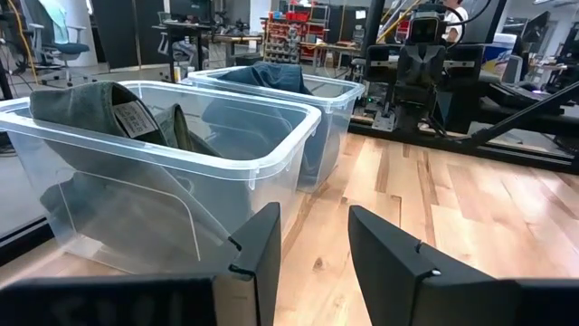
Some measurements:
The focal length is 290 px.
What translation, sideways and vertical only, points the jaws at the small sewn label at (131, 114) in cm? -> left 14.0 cm, up 1.4 cm
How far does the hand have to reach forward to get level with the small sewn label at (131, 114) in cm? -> ~13.8 cm
